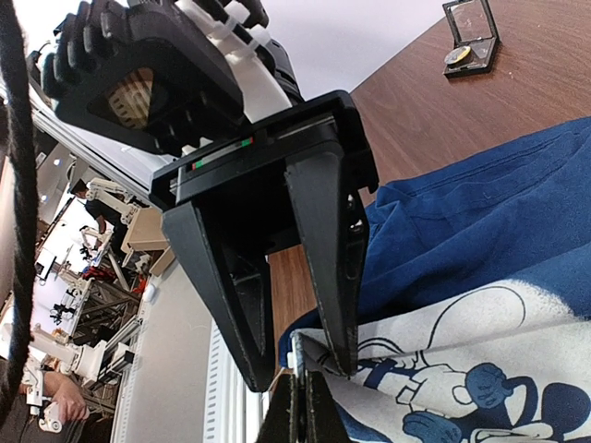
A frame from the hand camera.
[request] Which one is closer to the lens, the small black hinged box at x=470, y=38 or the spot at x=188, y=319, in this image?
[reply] The small black hinged box at x=470, y=38
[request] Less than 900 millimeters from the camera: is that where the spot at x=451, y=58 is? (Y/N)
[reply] Y
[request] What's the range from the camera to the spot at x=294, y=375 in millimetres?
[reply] 87 millimeters
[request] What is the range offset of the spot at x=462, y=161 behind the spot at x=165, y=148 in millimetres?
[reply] 190 millimeters
